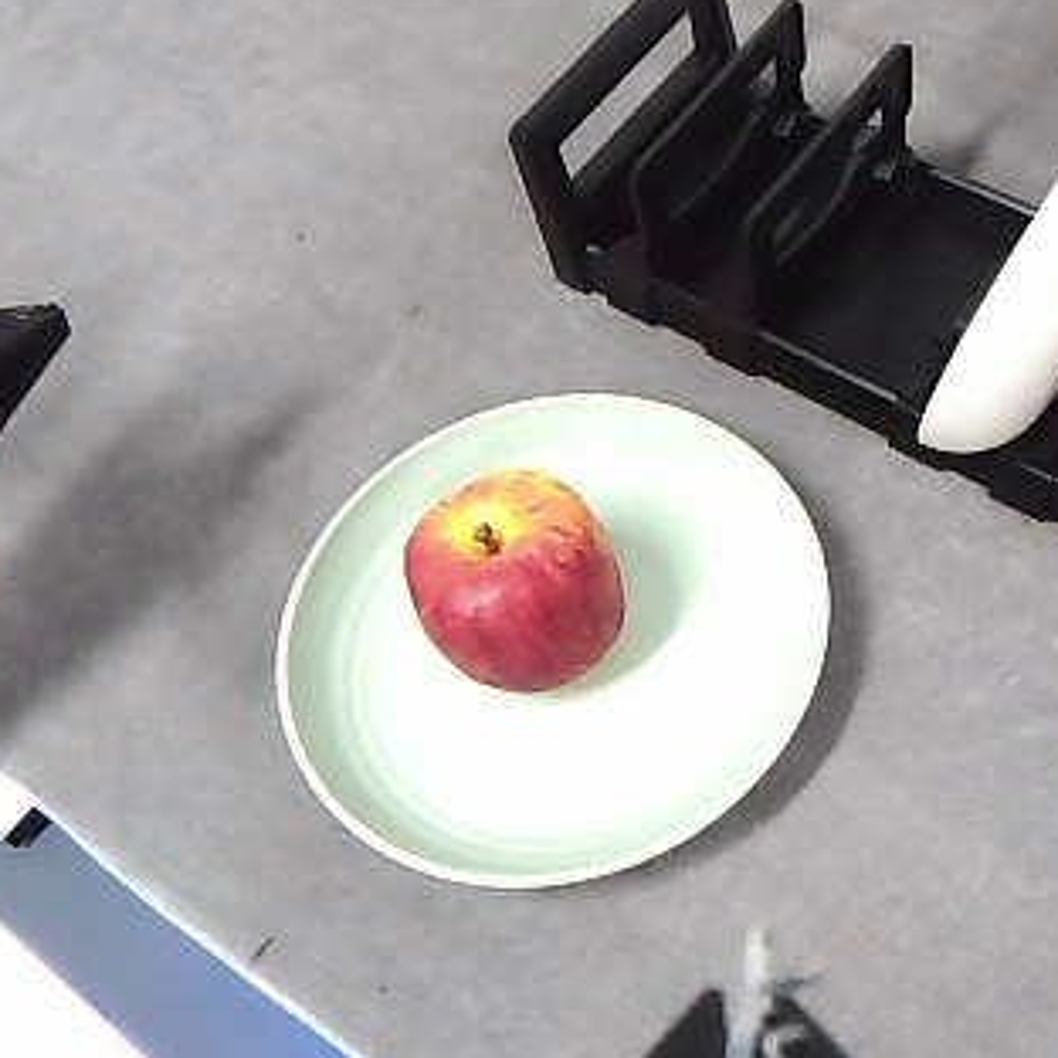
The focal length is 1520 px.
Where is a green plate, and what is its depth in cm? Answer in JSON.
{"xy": [686, 656], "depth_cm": 55.0}
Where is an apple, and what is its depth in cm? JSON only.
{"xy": [513, 581], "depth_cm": 49.5}
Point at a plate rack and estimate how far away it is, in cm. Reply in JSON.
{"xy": [791, 211], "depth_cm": 57.7}
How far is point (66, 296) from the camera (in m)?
0.677
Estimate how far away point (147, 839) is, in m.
0.552
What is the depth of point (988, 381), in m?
0.448
